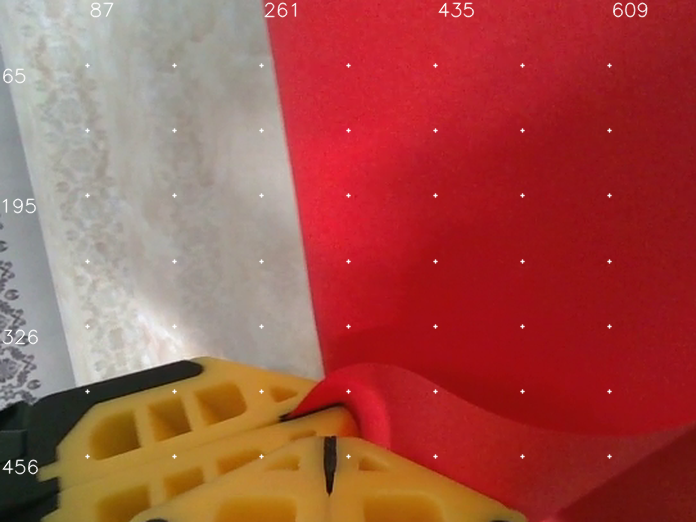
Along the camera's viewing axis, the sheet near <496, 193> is 8.2 centimetres out.
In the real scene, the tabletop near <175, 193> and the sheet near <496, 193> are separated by 14.7 centimetres, point to point.
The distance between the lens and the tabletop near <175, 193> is 19.6 centimetres.
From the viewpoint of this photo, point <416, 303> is 10.1 centimetres away.
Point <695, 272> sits 6.2 centimetres from the camera.
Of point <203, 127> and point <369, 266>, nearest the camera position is point <369, 266>.
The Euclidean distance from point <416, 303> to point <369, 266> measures 1.5 centimetres.
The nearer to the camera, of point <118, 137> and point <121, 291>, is point <118, 137>.
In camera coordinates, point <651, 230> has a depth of 6.5 centimetres.
